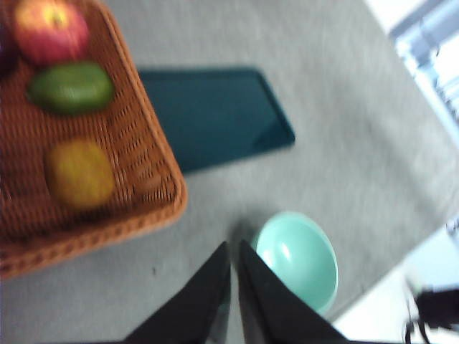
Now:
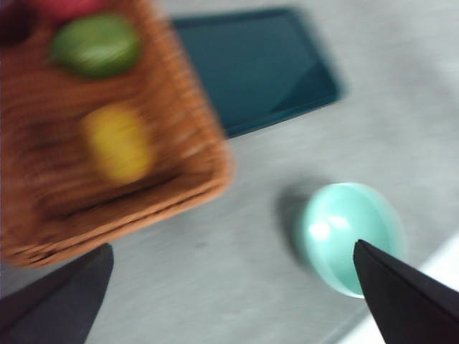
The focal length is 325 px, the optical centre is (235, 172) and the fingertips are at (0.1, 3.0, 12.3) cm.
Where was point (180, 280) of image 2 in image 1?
[130, 304]
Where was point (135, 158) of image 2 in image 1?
[97, 186]
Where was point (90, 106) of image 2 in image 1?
[61, 139]
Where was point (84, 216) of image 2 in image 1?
[40, 237]
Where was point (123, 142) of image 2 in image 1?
[88, 170]
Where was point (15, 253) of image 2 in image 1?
out of view
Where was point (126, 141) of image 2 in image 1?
[91, 169]
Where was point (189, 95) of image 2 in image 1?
[157, 131]
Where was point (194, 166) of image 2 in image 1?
[155, 194]
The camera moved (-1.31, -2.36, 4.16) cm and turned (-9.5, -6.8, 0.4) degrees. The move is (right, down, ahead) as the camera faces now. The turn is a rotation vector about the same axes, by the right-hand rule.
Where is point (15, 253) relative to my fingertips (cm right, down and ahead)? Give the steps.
Match in image 1: out of view, so can't triangulate
Estimated depth: about 21.5 cm
Right of the camera = (x - centre x) * depth / focal length = (15 - 235) * 21.5 / 325 = -14.6 cm
Down from the camera = (y - centre y) * depth / focal length = (253 - 172) * 21.5 / 325 = 5.4 cm
Offset = (right, down, depth) - fingertips = (-14.6, 5.4, 21.5) - (0.1, 3.0, 12.3) = (-14.7, 2.4, 9.2) cm
If I closed now, would that point be between the fingertips? no
